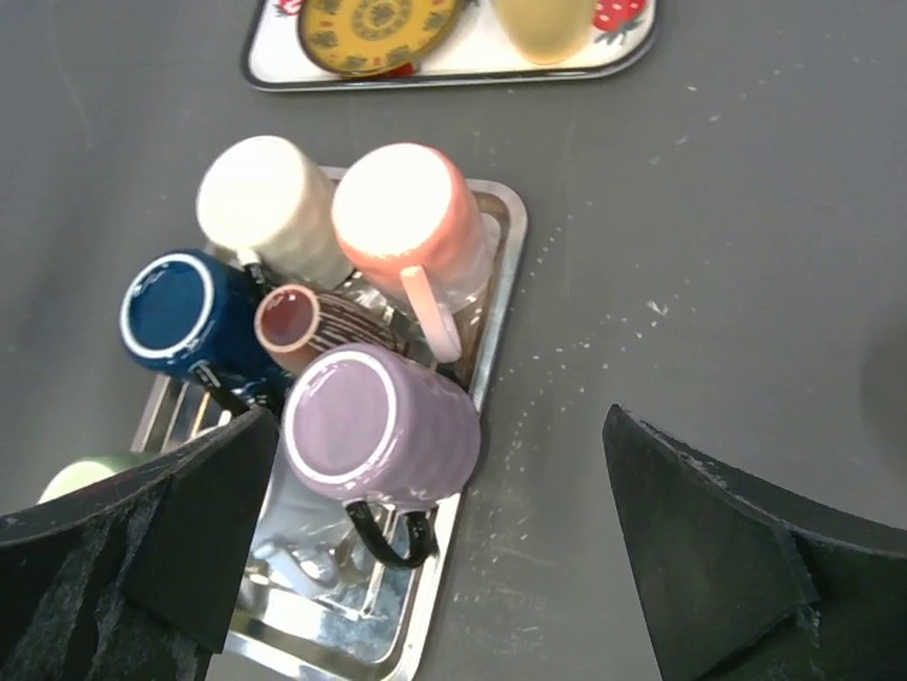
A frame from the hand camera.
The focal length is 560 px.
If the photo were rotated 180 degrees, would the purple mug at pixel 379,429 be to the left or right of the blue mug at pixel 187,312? Left
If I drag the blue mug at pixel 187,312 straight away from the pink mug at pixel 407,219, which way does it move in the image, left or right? Left
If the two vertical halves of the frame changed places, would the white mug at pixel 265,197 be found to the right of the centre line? Yes
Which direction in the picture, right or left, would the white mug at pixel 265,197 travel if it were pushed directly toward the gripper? Right
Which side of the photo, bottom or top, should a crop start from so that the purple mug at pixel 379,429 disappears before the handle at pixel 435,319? Bottom
